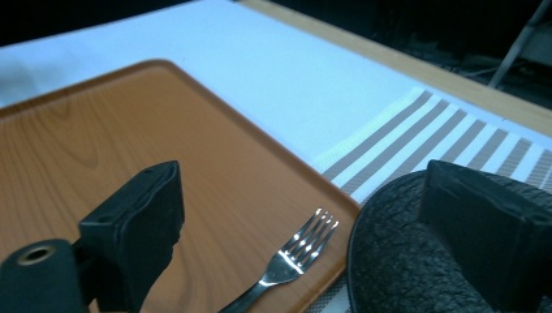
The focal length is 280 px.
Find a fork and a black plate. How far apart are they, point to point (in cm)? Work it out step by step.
Fork: pixel (296, 256), depth ≈ 20.9 cm
Black plate: pixel (405, 277), depth ≈ 19.0 cm
Difference across the image ≈ 7.3 cm
Depth difference = 20.9 − 19.0 = 1.9 cm
Total distance = √(difference across the image² + depth difference²) = √(7.3² + 1.9²) = 7.5 cm
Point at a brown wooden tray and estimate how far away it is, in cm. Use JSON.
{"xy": [137, 119], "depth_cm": 32.8}
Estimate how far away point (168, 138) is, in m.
0.30
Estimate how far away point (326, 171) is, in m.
0.27
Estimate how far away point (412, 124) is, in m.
0.32
